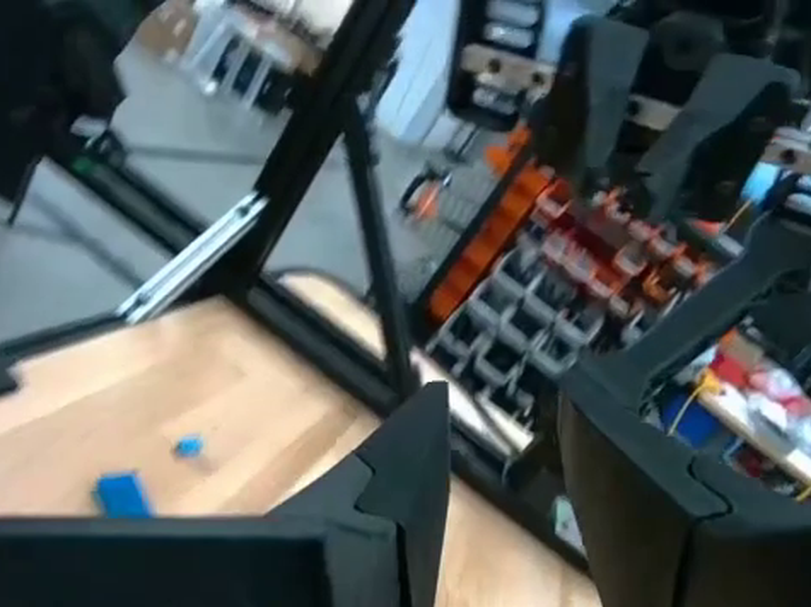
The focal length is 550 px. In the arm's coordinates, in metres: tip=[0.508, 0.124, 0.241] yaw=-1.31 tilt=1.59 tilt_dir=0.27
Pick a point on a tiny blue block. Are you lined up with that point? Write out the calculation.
Tiny blue block: pixel (122, 497)
Spot straight below the gripper: below the picture
Gap right in the picture ≈ -0.081 m
Gap up in the picture ≈ 0.156 m
Picture right, in the arm's axes = (cos(yaw), sin(yaw)) = (cos(-1.31), sin(-1.31)) = (0.258, -0.966)
Picture up, in the arm's axes = (-sin(yaw), cos(yaw)) = (0.966, 0.258)
Move = gap right × picture right + gap up × picture up = -0.081 × (0.258, -0.966) + 0.156 × (0.966, 0.258) = (0.130, 0.118) m
Target = tip + move = (0.508, 0.124) + (0.130, 0.118) = (0.638, 0.242) m
Length of the move = √(0.130² + 0.118²) = 0.176 m
Lined up (within 0.02 m)? 0.176 ≥ 0.02, so no
